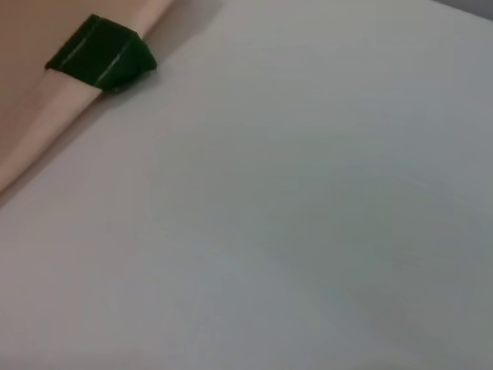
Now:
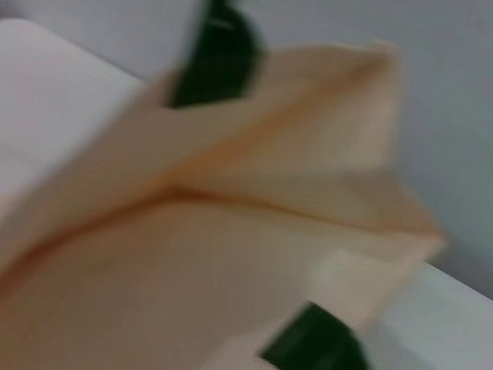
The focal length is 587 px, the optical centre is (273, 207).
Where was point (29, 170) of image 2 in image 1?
out of view
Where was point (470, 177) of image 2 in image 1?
out of view
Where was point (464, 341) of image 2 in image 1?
[352, 21]
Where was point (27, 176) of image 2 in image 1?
out of view
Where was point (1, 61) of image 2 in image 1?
out of view
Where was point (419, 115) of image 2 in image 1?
out of view
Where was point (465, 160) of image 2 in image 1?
out of view
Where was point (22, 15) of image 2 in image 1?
out of view
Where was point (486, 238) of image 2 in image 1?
out of view
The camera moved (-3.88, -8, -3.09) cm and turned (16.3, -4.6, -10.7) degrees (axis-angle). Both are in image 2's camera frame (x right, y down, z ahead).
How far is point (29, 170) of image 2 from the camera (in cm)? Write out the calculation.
Match in image 1: out of view, so can't triangulate
Depth by eye ~ 47.9 cm
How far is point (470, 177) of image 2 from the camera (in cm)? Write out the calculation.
Match in image 1: out of view, so can't triangulate
Depth by eye ~ 42.5 cm
